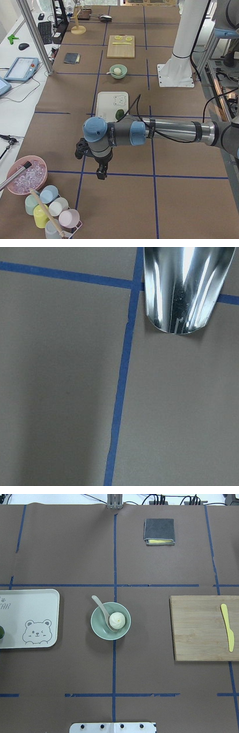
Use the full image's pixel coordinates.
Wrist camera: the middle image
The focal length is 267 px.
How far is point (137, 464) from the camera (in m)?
0.329
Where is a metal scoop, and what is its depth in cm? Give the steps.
Position in the image: (186, 279)
Opposite edges: (144, 286), (222, 286)
Size in pixels = 222 - 144 = 78 px
Physical size ≈ 8.7 cm
Depth = focal length * physical size / size in pixels = 267 * 8.7 / 78 = 29.8 cm
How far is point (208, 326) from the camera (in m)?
0.321
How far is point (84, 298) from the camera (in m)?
0.317
